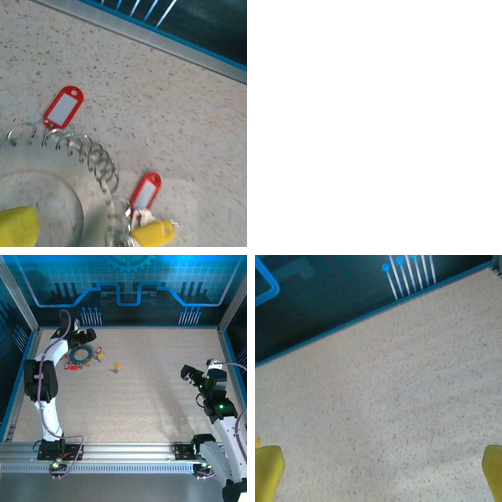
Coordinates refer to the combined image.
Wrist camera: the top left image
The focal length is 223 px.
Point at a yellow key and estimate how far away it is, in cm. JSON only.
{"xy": [152, 234], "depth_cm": 21.3}
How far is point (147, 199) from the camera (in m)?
0.22
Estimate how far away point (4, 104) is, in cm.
18.9
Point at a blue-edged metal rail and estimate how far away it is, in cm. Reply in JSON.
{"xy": [201, 54], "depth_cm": 30.8}
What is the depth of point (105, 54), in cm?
23.9
